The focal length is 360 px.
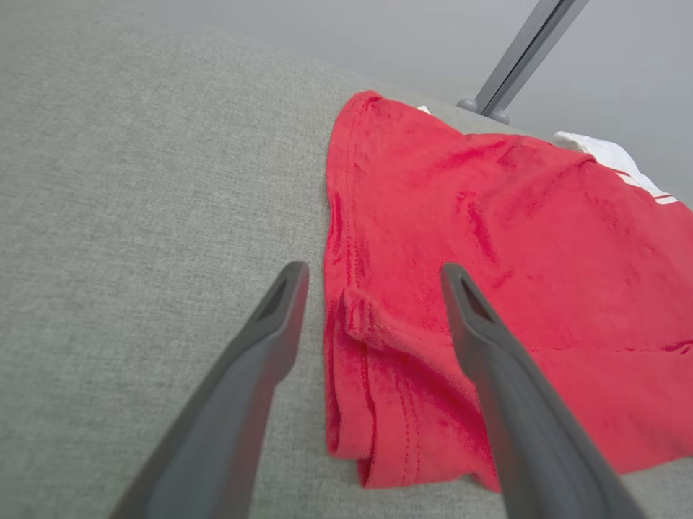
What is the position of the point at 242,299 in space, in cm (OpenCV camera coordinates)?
(-4.5, 1.8, 16.0)

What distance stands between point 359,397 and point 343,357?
0.018 meters

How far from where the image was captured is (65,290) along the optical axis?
0.476ft

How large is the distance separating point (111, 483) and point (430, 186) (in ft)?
0.687

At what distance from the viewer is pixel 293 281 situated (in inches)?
3.74

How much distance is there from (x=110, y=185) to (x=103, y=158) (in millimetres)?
19

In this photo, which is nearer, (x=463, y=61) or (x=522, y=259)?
(x=522, y=259)

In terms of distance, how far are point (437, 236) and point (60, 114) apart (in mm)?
212

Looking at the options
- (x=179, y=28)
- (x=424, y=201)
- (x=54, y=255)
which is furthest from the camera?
(x=179, y=28)

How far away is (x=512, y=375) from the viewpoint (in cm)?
6.7

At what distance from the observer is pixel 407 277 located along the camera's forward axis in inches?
7.19

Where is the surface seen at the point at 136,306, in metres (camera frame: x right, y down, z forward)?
(-0.083, 0.019, 0.148)

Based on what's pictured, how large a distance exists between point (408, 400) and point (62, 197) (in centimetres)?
17.5

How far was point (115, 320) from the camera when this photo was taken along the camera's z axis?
0.471 ft

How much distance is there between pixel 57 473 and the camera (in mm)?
117

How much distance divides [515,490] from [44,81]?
282mm

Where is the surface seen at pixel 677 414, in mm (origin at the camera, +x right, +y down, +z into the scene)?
(180, 86, 168)

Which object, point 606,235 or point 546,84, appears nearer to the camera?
point 606,235

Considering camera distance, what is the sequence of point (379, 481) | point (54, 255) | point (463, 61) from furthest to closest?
point (463, 61) → point (54, 255) → point (379, 481)

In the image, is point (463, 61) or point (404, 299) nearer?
point (404, 299)

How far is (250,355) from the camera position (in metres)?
0.074

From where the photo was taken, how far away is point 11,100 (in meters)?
0.190

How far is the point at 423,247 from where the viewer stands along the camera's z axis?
0.196m
